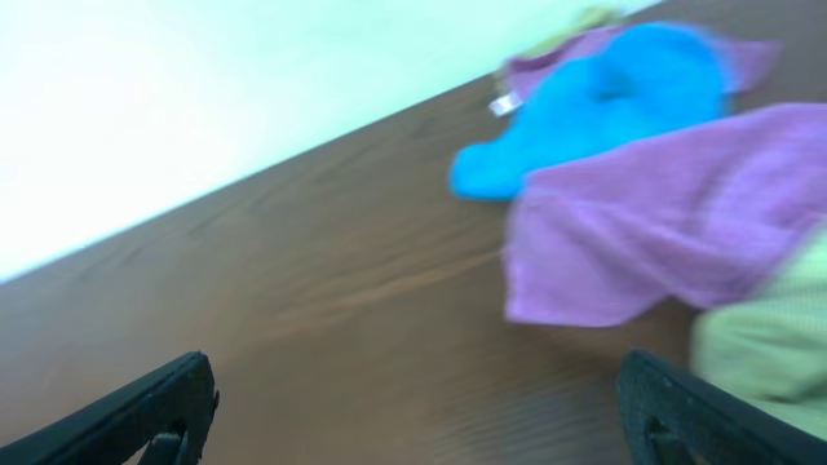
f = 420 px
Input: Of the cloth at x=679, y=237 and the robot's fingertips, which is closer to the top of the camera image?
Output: The cloth at x=679, y=237
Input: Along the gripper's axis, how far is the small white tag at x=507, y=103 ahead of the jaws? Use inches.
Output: Around 16.1 inches
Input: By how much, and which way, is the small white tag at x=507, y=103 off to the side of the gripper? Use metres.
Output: Right: 0.105 metres
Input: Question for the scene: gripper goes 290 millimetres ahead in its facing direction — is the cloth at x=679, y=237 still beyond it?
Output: No
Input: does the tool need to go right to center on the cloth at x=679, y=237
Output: Yes
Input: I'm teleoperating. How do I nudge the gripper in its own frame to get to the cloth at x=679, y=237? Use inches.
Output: Right: 5.9 inches, down: 1.1 inches and forward: 5.5 inches
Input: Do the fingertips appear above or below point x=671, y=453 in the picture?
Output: Above
